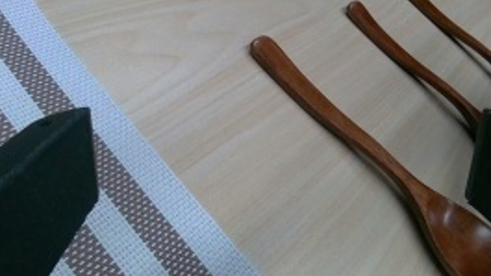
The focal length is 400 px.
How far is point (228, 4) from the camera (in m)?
0.239
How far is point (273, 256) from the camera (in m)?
0.155
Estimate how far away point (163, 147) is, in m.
0.164
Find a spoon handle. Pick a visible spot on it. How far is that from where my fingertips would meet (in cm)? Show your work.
Where the fingertips would meet: at (280, 123), depth ≈ 11.4 cm
Spoon handle: at (267, 52), depth ≈ 21.5 cm
Ahead = object depth - fingertip depth = 21.5 - 11.4 = 10.1 cm
Right of the fingertips ≈ 0.2 cm
Down from the fingertips ≈ -3.1 cm
Straight-line distance = √(ahead² + right² + down²) = √(10.1² + 0.2² + (-3.1)²) = 10.6 cm
